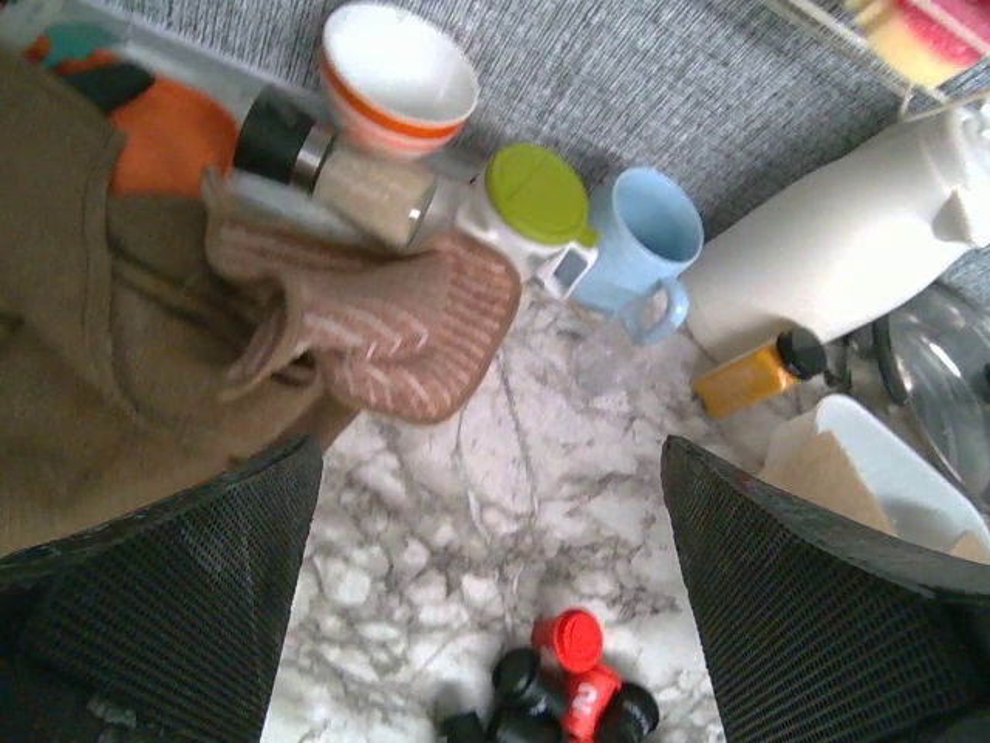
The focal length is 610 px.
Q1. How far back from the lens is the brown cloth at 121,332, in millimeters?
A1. Looks like 294 mm.

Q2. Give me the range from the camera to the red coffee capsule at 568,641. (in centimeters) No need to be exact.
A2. Approximately 37 cm.

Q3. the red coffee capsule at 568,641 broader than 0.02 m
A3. yes

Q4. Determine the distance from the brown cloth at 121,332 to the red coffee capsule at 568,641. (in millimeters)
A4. Around 301 mm, point to point.

